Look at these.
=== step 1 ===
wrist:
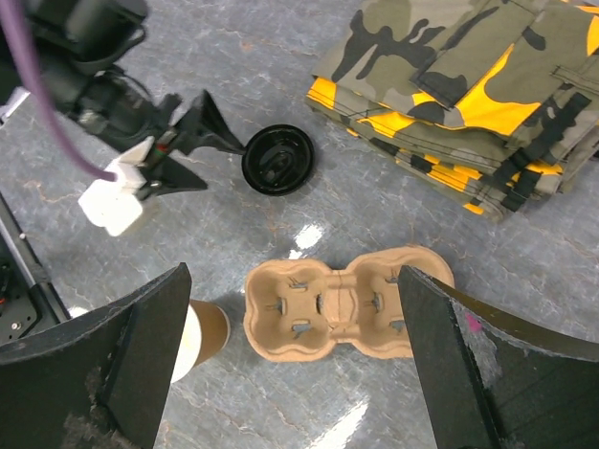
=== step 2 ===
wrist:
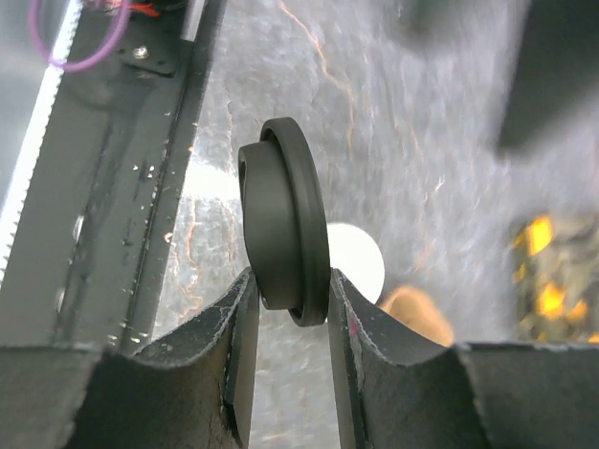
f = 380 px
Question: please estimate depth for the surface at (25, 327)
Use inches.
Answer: About 13.5 inches.

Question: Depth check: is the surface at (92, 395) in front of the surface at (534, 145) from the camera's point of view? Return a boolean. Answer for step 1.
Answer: True

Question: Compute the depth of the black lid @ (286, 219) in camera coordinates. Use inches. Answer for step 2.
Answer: About 5.0 inches.

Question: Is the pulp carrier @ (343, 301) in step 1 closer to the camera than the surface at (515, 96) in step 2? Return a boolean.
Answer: False

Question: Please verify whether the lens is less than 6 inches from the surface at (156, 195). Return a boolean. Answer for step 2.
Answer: False

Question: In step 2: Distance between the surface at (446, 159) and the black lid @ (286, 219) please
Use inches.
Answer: About 17.2 inches.

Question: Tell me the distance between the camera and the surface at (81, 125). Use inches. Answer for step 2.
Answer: About 14.8 inches.

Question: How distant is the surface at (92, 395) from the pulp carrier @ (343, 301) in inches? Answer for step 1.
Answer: About 12.1 inches.

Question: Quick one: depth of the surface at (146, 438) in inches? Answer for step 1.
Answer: About 4.2 inches.

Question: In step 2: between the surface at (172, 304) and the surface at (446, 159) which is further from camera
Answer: The surface at (446, 159).

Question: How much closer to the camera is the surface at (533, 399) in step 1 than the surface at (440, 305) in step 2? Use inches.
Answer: 16.0 inches.

